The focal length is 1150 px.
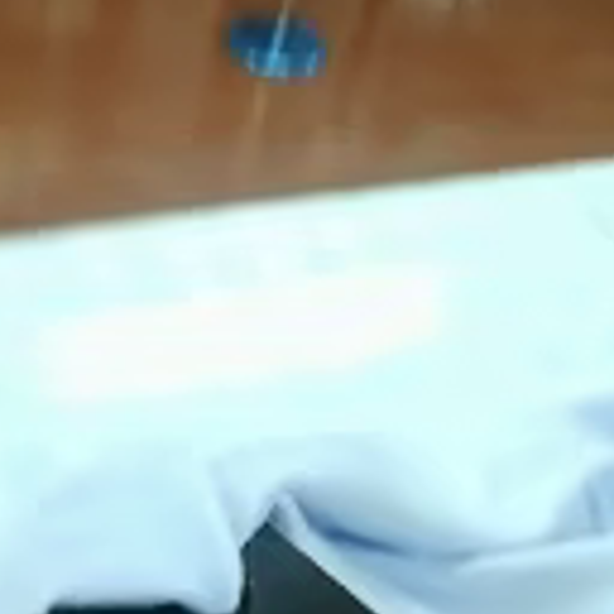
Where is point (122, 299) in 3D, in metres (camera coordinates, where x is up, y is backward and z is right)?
(0.006, -0.908, -0.146)

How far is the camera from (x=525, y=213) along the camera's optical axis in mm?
1126

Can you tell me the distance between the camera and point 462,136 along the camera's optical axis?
3.895 ft

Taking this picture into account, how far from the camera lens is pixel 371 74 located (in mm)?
1219

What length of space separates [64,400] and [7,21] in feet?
1.529

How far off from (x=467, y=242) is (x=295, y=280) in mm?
188

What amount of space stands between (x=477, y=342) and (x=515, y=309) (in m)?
0.064

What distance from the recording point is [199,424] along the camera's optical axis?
2.760ft

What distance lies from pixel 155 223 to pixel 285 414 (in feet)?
0.717

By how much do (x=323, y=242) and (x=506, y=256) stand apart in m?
0.175

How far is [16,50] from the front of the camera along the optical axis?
108.8 centimetres

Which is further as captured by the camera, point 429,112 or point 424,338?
point 429,112

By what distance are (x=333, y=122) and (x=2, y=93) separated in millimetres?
318

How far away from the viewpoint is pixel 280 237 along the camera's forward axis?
101.0 cm

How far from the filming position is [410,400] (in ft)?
3.000

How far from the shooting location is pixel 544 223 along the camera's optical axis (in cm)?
112.3

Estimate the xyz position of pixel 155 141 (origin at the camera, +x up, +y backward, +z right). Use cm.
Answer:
(15.0, -105.0, -13.7)

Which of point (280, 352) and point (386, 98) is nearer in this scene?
point (280, 352)

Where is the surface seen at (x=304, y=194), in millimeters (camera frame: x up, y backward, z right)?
(102, -1054, -3)

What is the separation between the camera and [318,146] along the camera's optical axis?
111.1 cm

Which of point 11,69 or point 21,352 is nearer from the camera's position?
point 21,352
